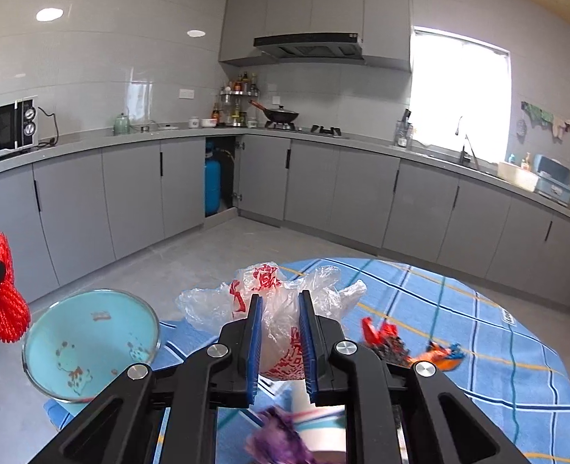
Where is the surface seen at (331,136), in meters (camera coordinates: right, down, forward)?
(0.339, -0.684, 1.786)

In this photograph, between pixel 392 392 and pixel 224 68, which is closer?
pixel 392 392

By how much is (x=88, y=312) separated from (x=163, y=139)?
51.79 inches

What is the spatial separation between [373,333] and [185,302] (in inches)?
8.46

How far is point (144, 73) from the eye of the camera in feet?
5.136

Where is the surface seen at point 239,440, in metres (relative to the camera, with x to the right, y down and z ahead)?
(-0.038, 0.182, 0.173)

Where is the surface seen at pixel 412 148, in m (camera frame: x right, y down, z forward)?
(1.098, -0.714, 1.973)

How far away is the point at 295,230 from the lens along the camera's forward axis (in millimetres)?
2146

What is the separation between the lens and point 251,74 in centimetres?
237.8

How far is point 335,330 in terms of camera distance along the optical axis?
0.299 feet

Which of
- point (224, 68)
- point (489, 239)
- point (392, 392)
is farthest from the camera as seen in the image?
point (224, 68)

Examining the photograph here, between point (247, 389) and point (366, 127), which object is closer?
point (247, 389)

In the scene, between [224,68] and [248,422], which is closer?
[248,422]

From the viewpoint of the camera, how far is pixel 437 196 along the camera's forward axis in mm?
1523

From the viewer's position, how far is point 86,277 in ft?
3.741

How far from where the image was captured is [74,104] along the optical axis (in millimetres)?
1167

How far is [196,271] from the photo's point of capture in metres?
1.481

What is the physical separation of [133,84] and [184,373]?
2.182 m

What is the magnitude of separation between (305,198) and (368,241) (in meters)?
0.579

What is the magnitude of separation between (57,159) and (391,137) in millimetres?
2366

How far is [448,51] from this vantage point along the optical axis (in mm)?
1551

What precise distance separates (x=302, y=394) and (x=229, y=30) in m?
2.871

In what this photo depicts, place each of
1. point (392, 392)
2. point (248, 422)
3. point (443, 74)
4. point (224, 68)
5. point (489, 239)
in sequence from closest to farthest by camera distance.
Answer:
point (392, 392) → point (248, 422) → point (489, 239) → point (443, 74) → point (224, 68)
